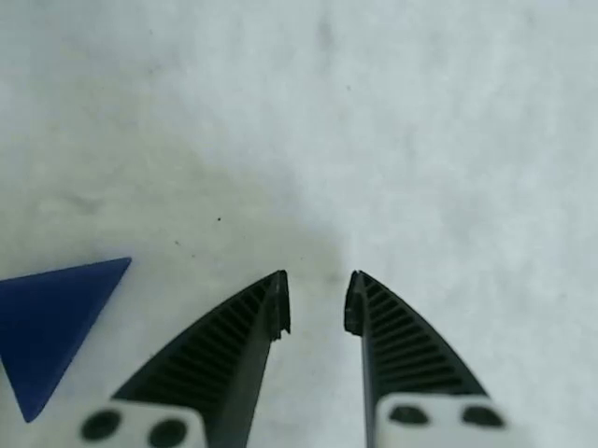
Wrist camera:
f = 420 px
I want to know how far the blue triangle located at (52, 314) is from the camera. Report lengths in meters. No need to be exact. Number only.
0.13
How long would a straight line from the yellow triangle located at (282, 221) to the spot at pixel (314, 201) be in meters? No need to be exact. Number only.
Not in this picture
